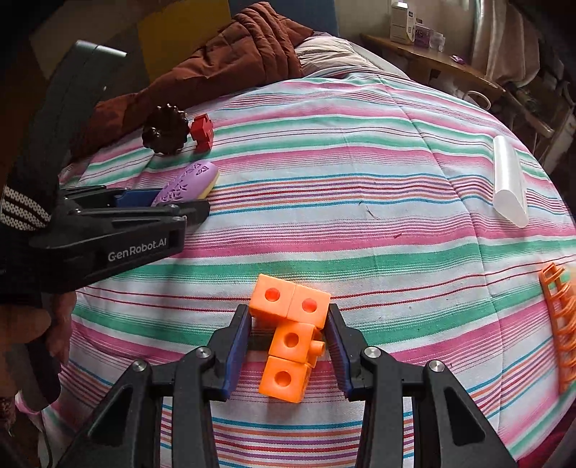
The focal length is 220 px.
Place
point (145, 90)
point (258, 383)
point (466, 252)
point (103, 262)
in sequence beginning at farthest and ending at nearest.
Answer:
1. point (145, 90)
2. point (466, 252)
3. point (258, 383)
4. point (103, 262)

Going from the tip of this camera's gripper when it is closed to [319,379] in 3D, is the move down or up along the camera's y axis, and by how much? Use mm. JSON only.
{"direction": "down", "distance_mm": 33}

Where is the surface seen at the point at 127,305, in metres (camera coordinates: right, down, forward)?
(-0.125, 0.042, 0.137)

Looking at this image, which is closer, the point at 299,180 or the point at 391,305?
the point at 391,305

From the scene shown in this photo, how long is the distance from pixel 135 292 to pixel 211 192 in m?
0.11

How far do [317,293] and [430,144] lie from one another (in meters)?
0.22

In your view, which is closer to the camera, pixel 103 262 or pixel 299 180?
pixel 103 262

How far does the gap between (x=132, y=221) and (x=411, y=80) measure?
513 millimetres

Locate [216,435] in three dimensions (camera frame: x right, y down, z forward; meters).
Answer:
(-0.041, 0.108, 0.091)

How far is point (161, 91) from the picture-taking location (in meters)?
0.25

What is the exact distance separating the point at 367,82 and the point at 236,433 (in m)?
0.45

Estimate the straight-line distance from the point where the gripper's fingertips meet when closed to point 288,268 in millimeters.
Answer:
29

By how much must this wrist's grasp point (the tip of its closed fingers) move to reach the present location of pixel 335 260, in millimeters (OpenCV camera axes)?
(31, -31, 12)

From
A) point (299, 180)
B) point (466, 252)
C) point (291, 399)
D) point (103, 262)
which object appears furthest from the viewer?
point (299, 180)

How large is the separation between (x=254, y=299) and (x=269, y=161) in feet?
0.45

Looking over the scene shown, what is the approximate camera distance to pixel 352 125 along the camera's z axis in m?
0.21

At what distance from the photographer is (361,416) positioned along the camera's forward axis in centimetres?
9.1

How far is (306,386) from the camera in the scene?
0.10 meters

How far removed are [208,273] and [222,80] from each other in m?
0.32

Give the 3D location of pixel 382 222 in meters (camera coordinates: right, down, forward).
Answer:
(0.070, -0.021, 0.151)

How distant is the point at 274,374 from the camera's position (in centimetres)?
9.2

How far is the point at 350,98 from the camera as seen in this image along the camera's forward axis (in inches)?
9.39

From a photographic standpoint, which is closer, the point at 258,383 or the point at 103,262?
the point at 103,262

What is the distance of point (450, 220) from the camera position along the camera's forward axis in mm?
142

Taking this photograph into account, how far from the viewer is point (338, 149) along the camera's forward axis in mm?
192

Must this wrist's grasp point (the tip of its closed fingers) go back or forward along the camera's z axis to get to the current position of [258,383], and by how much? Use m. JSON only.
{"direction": "back", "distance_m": 0.022}

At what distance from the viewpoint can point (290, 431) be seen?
0.300 ft
